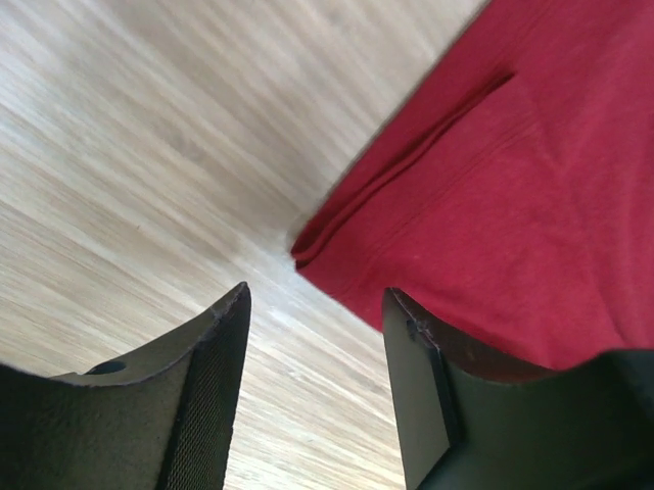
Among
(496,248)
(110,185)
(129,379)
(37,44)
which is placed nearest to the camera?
(129,379)

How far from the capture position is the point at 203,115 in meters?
0.138

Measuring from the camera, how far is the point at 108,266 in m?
0.150

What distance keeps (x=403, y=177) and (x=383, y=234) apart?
2.6cm

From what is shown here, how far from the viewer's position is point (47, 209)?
0.137m

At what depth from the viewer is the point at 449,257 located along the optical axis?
18.8cm

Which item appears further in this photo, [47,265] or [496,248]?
[496,248]

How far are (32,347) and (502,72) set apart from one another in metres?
0.216

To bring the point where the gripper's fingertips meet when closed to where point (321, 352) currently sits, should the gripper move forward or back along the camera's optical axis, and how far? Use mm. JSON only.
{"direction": "forward", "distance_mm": 45}

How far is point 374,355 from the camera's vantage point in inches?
8.03

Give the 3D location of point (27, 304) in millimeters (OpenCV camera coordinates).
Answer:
(-113, 22, 148)

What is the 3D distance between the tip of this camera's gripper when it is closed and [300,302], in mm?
32

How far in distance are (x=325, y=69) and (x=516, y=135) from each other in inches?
3.45

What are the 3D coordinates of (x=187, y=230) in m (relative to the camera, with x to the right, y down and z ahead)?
(-0.054, -0.006, 0.153)

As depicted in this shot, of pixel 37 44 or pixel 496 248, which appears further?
pixel 496 248

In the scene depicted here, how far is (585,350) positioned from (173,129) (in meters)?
0.257

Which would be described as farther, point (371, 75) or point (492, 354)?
point (371, 75)

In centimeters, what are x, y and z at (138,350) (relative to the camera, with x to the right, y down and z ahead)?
(-4.2, 2.3, 8.7)

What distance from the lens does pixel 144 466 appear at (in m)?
0.064

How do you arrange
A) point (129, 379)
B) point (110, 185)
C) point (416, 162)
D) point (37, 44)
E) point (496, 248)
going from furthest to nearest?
point (496, 248), point (416, 162), point (110, 185), point (37, 44), point (129, 379)

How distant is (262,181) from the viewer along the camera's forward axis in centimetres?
15.3

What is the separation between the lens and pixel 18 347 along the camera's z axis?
0.154 m

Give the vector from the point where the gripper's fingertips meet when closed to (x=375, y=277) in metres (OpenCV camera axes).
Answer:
(0.025, -0.005, 0.032)

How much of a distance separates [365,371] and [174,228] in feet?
0.390

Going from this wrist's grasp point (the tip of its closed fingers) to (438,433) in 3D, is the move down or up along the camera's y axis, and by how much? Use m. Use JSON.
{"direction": "down", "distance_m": 0.020}

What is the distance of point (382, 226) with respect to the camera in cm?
17.1

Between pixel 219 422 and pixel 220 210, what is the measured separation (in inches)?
3.08
